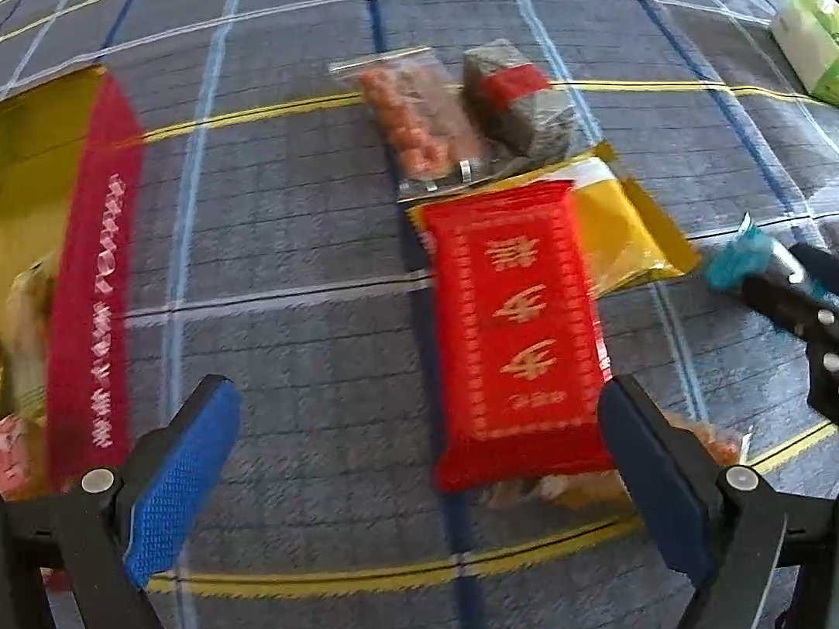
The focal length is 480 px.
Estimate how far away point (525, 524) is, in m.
0.142
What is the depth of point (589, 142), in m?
0.231
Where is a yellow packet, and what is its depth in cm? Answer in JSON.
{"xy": [630, 243], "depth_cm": 17.7}
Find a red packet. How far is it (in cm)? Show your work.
Pixel: (522, 352)
Endpoints: (439, 338), (600, 331)
Size in the image = √((600 − 439)² + (338 − 331)²) = 161 px
Actual size ≈ 5.4 cm
Distance = focal length × actual size / size in the image = 480 × 5.4 / 161 = 16.1 cm
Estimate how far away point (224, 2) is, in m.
0.301
